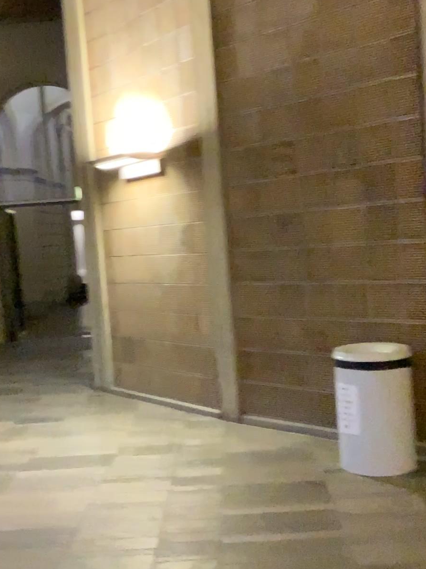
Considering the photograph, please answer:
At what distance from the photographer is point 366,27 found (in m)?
4.80

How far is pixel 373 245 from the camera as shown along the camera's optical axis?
4.90m

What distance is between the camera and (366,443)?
177 inches

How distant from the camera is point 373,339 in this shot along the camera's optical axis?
494cm

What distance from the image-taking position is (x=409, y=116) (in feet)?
15.3

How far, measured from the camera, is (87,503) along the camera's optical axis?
168 inches

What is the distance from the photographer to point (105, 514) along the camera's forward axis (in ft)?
13.4

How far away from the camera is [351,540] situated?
3.57 metres

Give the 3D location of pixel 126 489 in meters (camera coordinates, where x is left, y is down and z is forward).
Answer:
(0.50, 1.19, 4.47)

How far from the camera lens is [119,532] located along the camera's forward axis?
3842 millimetres
